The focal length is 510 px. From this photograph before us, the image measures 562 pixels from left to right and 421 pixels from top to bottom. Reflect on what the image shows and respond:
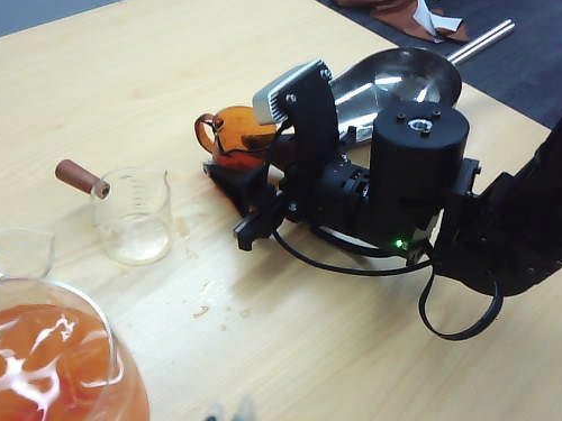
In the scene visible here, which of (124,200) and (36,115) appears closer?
(124,200)

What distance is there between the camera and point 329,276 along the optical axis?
1.407 ft

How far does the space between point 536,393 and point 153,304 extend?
29.4 cm

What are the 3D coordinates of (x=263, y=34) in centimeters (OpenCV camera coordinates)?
(-2.3, -23.5, 69.3)

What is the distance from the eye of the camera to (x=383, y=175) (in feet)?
1.13

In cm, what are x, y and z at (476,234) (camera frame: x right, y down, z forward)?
(12.8, 1.6, 33.9)

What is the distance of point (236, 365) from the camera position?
0.36 m

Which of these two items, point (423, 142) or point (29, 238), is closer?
point (423, 142)

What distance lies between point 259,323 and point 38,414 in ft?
0.79

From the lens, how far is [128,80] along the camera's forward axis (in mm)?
589

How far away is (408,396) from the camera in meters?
0.36

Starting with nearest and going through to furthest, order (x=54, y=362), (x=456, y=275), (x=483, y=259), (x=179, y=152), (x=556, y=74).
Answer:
(x=54, y=362)
(x=483, y=259)
(x=456, y=275)
(x=179, y=152)
(x=556, y=74)

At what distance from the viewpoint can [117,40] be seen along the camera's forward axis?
2.110 feet

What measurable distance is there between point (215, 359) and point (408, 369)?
14.4 cm

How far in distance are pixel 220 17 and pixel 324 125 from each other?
15.41 inches

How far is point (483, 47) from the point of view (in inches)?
23.50

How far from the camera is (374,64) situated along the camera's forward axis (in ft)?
1.95

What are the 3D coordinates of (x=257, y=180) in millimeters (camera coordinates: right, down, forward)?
(-19, -25, 418)

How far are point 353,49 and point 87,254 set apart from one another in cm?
44.9

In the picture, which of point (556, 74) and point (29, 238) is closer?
point (29, 238)

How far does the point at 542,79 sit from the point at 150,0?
2.00 m

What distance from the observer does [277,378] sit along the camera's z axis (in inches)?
14.21

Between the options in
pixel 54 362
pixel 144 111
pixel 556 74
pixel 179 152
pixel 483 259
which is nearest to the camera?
pixel 54 362
